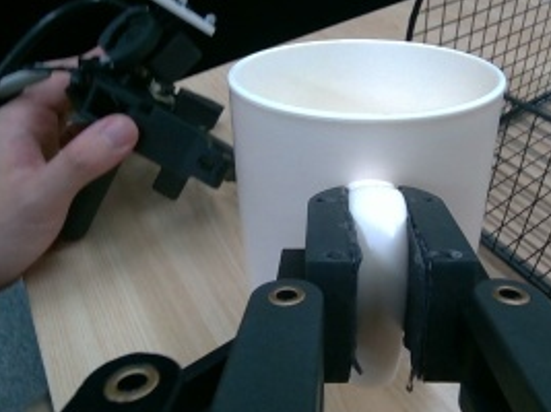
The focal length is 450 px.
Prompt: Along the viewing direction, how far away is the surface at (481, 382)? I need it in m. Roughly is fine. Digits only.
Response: 0.07

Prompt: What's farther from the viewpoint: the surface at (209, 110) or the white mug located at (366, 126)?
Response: surface at (209, 110)

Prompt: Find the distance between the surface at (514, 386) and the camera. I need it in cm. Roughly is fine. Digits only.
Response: 5

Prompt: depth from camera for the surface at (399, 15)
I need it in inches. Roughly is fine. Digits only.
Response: 20

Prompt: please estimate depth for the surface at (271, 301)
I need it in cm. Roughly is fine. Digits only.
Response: 7

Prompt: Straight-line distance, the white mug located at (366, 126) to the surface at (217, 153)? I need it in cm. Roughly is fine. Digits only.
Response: 18

